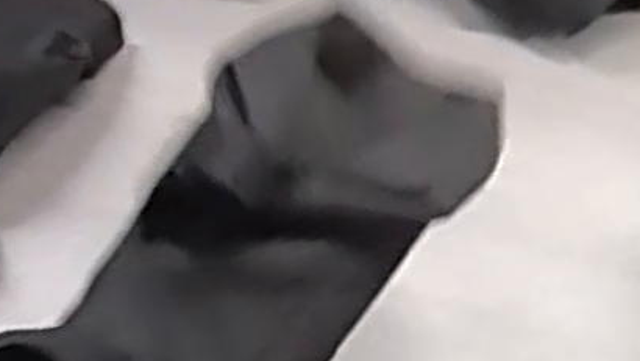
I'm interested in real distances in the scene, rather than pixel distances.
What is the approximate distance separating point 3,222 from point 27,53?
0.330ft

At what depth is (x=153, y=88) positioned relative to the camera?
28.92 inches

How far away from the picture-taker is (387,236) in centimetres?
45.4

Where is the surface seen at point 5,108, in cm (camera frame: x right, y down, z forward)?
(-18.0, -4.1, 65.4)

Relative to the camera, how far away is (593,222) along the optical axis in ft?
2.246

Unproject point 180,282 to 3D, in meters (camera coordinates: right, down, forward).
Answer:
(-0.054, 0.040, 0.443)

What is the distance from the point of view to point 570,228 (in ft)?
2.229

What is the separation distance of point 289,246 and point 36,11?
1.043ft

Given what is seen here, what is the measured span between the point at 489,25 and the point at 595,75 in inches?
3.23

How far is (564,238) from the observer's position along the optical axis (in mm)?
675

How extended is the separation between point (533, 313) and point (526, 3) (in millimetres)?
224

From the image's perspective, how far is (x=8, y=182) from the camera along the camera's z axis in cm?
66.7

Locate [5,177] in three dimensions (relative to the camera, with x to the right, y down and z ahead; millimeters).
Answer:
(-184, -2, 668)

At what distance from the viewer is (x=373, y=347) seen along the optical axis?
62.2 centimetres

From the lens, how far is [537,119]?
0.730 meters

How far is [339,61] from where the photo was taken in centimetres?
52.2

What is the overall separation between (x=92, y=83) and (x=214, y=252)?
0.318 metres
